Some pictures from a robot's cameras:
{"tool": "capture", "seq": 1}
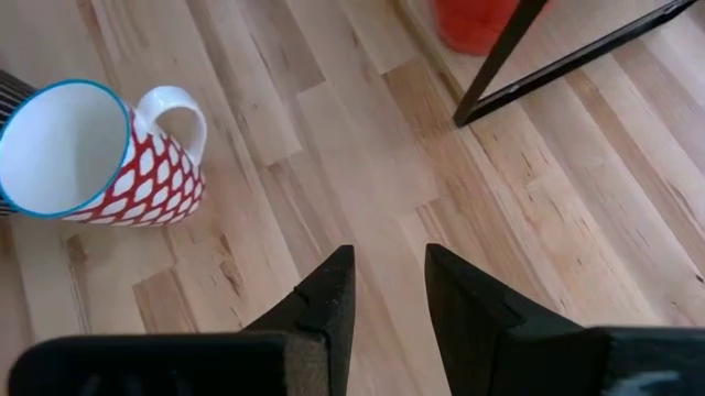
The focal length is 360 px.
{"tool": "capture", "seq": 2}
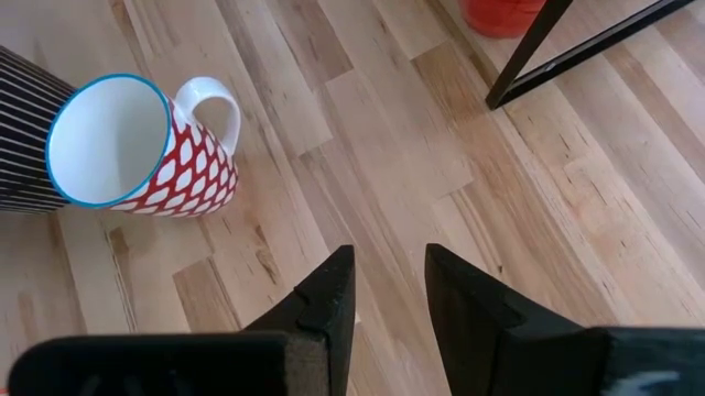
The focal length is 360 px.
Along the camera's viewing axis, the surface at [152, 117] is 22.8 cm out.
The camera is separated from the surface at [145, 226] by 31.5 cm.
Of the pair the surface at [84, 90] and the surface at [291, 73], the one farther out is the surface at [291, 73].
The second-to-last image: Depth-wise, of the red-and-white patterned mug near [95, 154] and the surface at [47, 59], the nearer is the red-and-white patterned mug near [95, 154].
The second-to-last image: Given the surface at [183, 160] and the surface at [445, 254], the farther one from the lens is the surface at [183, 160].
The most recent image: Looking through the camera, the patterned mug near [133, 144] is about 24.9 cm away.
